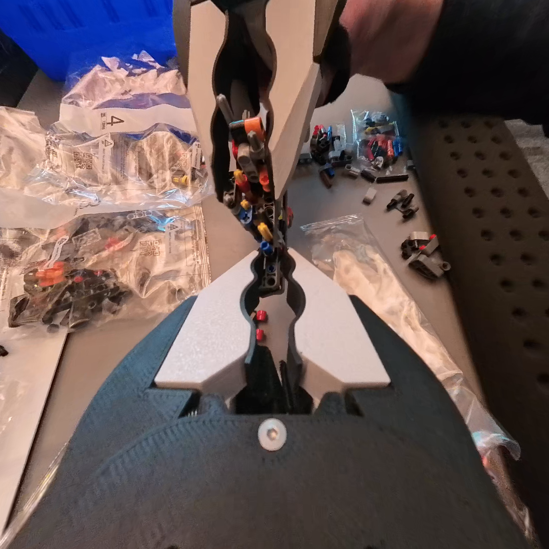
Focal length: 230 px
Query: Pixel (30, 124) is further than pixel (283, 9) by how much (mm)? Reply in plain English.
Result: Taking pixel (283, 9) as the reference, pixel (30, 124) is farther away by 142 mm.
Query: between pixel (227, 292) and pixel (5, 76) which is further from camera
Reply in plain English.
Result: Given pixel (227, 292) and pixel (5, 76), the farther one from the lens is pixel (5, 76).
Query: How far is pixel (61, 254) from where the picture was taken (mm)? Reply in plain English.
Result: Pixel (61, 254) appears at a camera distance of 207 mm.
Query: I'm trying to tell which is farther from the camera, pixel (113, 42) or pixel (82, 396). Reply in plain English.
Result: Between pixel (113, 42) and pixel (82, 396), the greater distance from the camera belongs to pixel (113, 42).
Query: How far does pixel (5, 76) sit from pixel (283, 9) (mm)? Reply in plain English.
Result: Measured in 3D, the distance from pixel (283, 9) to pixel (5, 76) is 440 mm.
Query: Using depth, how far is pixel (61, 254) from pixel (113, 42) (mm)? Reply in plain English.
Result: Between pixel (61, 254) and pixel (113, 42), the distance is 300 mm.
